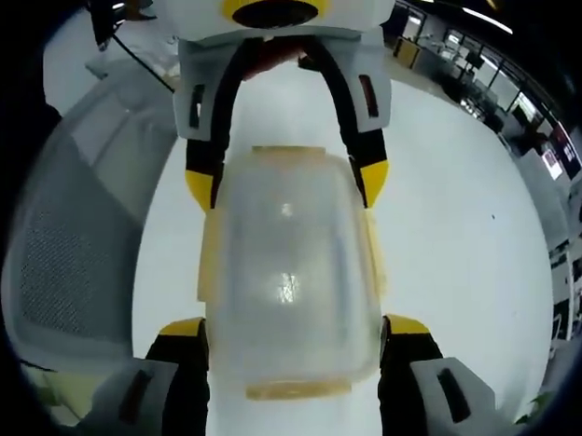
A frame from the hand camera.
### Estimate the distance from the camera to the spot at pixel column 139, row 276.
171 mm

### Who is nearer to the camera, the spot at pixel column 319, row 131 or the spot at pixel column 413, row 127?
the spot at pixel column 319, row 131

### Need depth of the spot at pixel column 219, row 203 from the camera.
165 mm

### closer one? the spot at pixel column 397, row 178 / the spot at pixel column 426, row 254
the spot at pixel column 426, row 254

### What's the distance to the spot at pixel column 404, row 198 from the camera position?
234 mm

